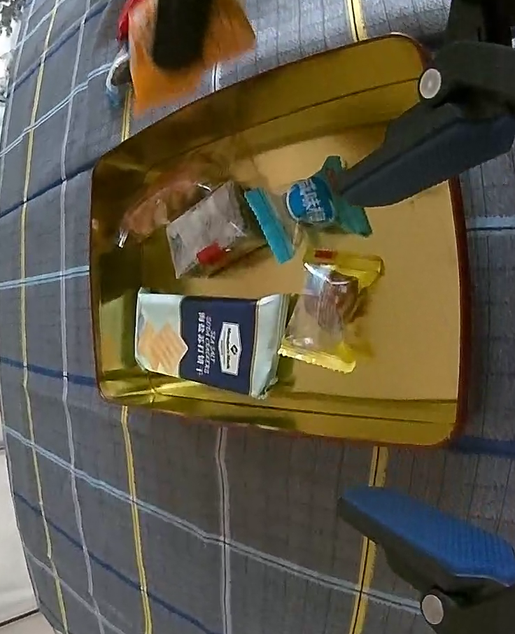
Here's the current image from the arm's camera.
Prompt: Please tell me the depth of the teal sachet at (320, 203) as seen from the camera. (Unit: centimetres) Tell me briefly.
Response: Somewhere near 20.8 centimetres.

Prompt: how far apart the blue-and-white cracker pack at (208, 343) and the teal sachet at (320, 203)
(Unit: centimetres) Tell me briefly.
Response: Roughly 10.8 centimetres in a straight line.

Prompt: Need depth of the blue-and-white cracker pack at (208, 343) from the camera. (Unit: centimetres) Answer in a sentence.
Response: I'd say 26.0 centimetres.

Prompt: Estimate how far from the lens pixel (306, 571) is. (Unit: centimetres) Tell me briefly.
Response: 24.0 centimetres or so.

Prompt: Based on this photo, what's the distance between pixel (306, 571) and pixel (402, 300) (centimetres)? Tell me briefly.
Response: ~17.7 centimetres

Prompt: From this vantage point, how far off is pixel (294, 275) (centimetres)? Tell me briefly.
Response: Estimated at 24.5 centimetres.

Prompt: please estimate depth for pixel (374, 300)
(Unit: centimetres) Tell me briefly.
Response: About 21.6 centimetres.

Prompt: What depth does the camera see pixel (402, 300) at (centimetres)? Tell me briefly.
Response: Looks like 20.8 centimetres.

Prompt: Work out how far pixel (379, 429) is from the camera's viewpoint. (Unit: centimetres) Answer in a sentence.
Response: Its depth is about 18.1 centimetres.

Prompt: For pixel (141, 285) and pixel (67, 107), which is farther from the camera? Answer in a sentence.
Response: Pixel (67, 107) is further.

